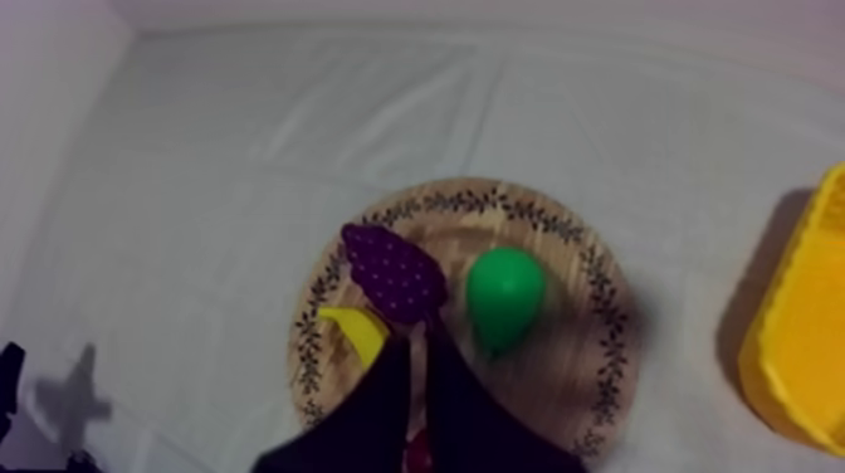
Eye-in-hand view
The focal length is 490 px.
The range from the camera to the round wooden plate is 36.9 cm.
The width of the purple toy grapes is 5.7 cm.
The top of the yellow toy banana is 3.7 cm above the tabletop.
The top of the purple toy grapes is 5.3 cm above the tabletop.
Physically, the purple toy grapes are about 11.1 cm in length.
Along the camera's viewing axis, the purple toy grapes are 38.4 cm out.
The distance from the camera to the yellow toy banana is 39.7 cm.
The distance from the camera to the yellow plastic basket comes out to 33.3 cm.
